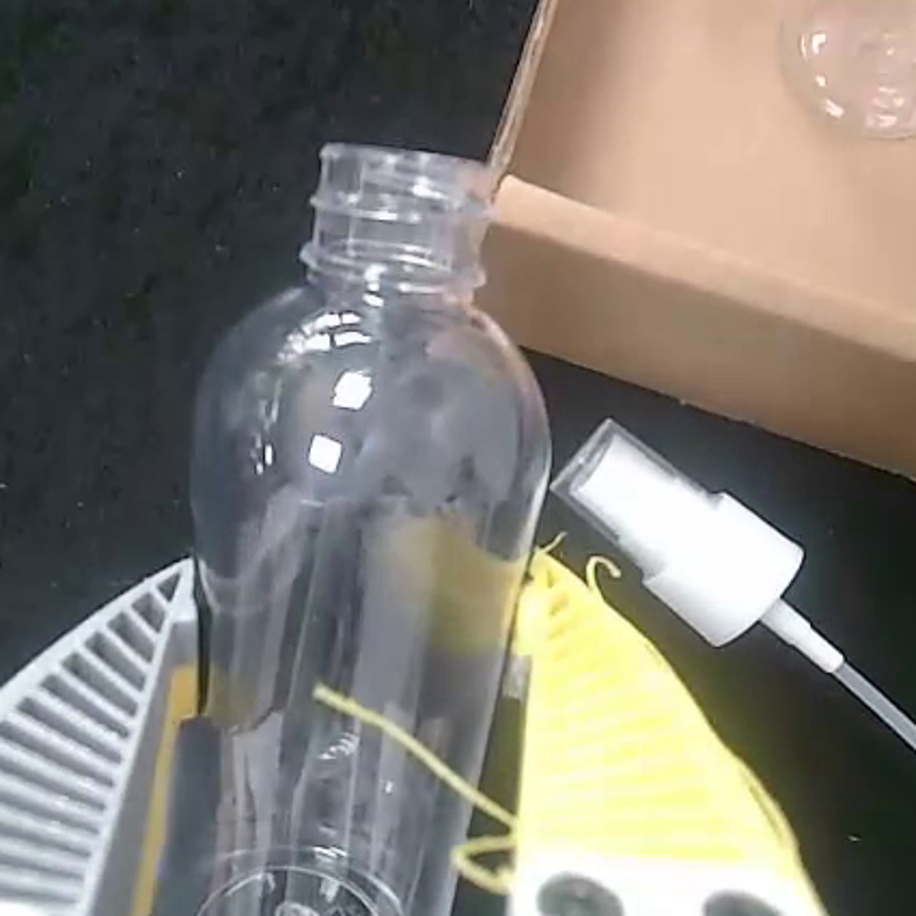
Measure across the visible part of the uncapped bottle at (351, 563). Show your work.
Actual size ≈ 4.0 cm
Edges: (193, 562), (528, 565)
Size in pixels = sqrt((528 - 193)^2 + (565 - 562)^2) = 335 px
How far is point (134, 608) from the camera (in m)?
0.12
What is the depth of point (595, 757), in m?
0.10
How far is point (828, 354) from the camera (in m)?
0.15
